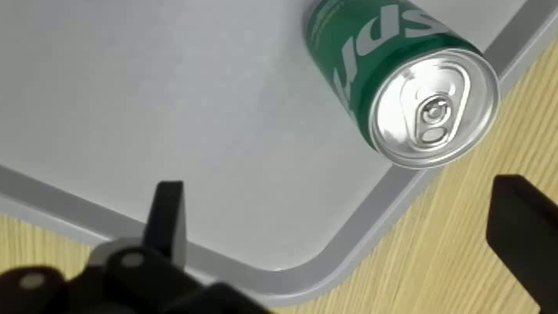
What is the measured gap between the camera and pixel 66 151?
0.323m

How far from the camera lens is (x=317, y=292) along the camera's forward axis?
0.394 m

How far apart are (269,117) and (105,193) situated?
111 mm

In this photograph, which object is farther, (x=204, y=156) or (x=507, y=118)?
(x=507, y=118)

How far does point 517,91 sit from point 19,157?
0.302 metres

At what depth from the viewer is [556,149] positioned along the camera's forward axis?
1.281ft

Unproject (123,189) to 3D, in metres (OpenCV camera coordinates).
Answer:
(-0.096, 0.020, 0.342)

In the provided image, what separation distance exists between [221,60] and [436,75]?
0.130 m

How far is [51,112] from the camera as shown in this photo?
309 mm

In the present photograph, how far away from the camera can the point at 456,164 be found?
0.382 meters

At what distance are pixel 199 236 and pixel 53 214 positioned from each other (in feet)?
0.308

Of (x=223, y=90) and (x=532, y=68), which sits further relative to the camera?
(x=532, y=68)

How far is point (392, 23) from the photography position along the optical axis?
0.792 ft

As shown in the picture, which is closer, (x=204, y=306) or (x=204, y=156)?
(x=204, y=306)

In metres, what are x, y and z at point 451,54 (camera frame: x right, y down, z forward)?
(0.065, -0.039, 0.220)

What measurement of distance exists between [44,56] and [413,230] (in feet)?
0.873

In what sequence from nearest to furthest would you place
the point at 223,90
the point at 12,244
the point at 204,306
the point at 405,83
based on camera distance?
the point at 204,306 → the point at 405,83 → the point at 223,90 → the point at 12,244

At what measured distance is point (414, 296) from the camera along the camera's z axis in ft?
1.437

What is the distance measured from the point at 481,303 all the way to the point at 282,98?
245mm

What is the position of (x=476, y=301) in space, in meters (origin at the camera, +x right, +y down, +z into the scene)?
(0.149, 0.109, 0.451)

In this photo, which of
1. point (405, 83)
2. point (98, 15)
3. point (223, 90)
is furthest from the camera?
point (223, 90)

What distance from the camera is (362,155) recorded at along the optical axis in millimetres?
362

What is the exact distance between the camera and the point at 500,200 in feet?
0.520
